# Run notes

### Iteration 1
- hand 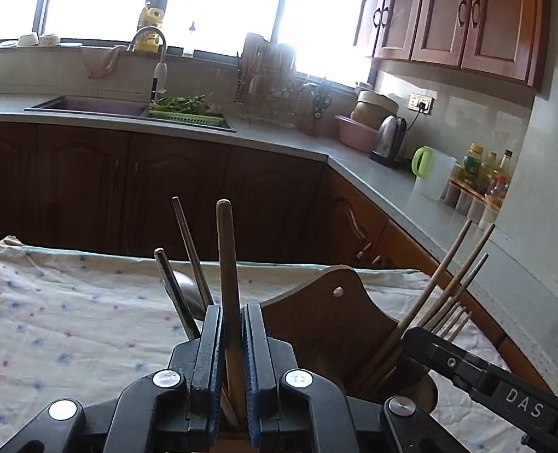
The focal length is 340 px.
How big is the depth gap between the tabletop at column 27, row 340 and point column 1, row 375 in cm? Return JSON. {"result_cm": 4.8}
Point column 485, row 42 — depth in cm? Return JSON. {"result_cm": 81.7}
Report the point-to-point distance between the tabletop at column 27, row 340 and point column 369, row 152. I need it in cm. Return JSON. {"result_cm": 152.0}
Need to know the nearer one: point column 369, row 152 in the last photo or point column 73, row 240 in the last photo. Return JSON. {"result": "point column 73, row 240 in the last photo"}

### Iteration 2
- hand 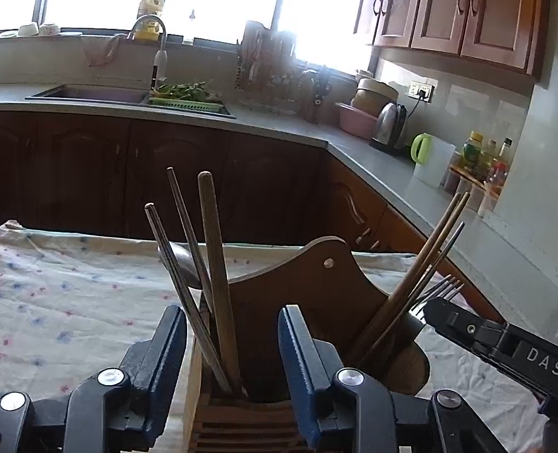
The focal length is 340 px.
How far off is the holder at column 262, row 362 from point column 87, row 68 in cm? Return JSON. {"result_cm": 164.3}
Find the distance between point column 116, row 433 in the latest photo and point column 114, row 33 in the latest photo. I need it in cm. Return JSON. {"result_cm": 187.2}
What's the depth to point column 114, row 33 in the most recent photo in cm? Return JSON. {"result_cm": 139.1}
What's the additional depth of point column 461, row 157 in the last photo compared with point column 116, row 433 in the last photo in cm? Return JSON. {"result_cm": 106.4}
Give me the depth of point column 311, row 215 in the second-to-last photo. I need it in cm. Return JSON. {"result_cm": 132.0}
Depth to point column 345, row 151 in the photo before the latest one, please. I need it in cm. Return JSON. {"result_cm": 144.4}
